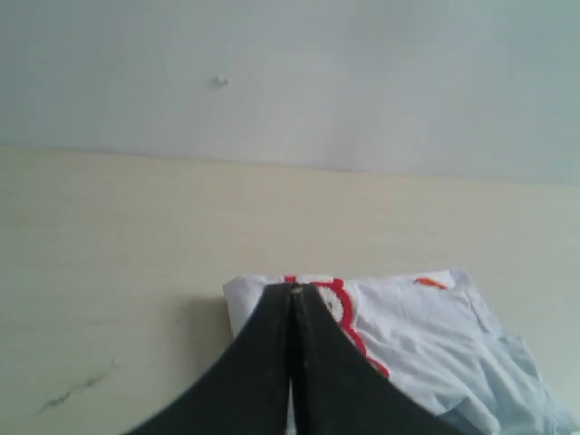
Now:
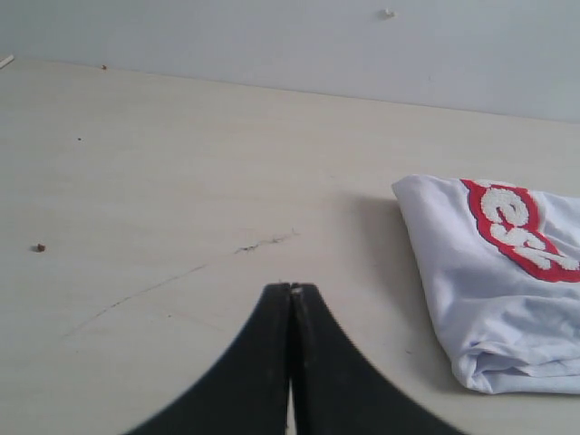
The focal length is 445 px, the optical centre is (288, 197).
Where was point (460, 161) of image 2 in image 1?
[293, 239]
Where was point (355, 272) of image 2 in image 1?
hidden
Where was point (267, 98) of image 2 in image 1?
[96, 173]
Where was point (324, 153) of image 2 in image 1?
[157, 245]
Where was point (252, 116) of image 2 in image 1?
[75, 201]
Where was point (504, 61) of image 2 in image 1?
[331, 131]
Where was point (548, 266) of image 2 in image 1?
hidden
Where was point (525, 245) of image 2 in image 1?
hidden
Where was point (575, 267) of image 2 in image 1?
hidden
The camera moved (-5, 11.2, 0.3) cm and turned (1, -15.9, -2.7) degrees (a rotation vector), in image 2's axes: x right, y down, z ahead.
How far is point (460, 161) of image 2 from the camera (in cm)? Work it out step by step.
In image 1: (293, 239)
Lens distortion: small
Without the rotation = (293, 239) rotated by (-1, 15.9, 2.7) degrees = (418, 252)
Parallax in y = 252 - 161 = 91 px
Pixels from centre = 252 - 197 = 55 px
Depth = (focal length * move down - pixels from centre * move ahead) / parallax = (445 * 11.2 - 55 * 0.3) / 91 = (4984 - 16.5) / 91 = 4967.5 / 91 = 54.6 cm
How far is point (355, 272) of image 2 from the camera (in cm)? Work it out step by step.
In image 1: hidden, so can't triangulate
Estimated depth ≈ 37.0 cm
